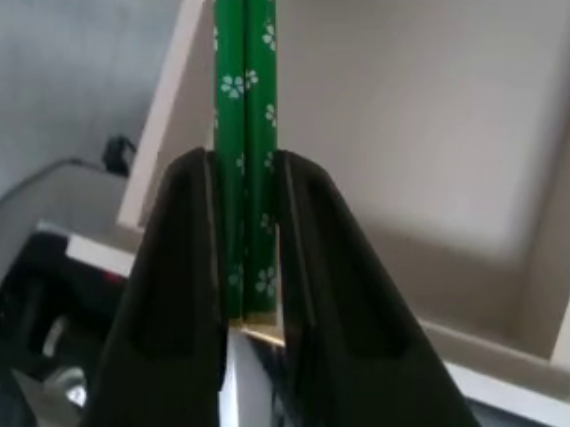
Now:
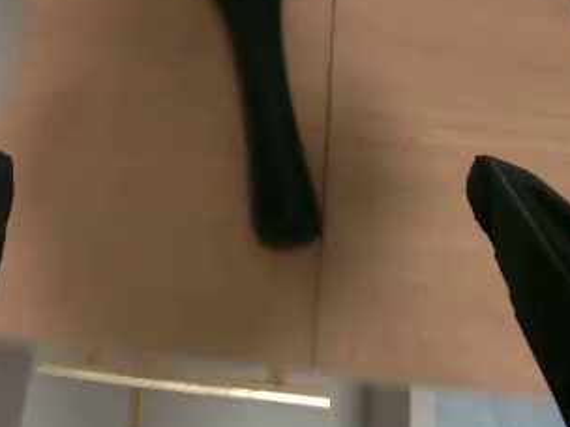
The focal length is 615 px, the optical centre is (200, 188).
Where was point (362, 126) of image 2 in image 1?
out of view
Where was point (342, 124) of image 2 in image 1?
out of view
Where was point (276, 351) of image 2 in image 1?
out of view
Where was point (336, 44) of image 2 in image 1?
out of view
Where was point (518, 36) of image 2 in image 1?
out of view
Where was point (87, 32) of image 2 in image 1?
out of view
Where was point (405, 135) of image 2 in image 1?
out of view
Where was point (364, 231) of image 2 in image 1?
out of view
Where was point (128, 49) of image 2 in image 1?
out of view
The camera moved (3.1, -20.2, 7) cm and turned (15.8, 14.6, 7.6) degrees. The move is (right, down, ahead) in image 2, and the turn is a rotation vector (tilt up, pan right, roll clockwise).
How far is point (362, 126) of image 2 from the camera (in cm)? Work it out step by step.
Same point in image 1: out of view, so can't triangulate
Estimated depth: about 21.3 cm
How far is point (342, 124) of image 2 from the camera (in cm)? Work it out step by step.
Same point in image 1: out of view, so can't triangulate
Estimated depth: about 21.3 cm
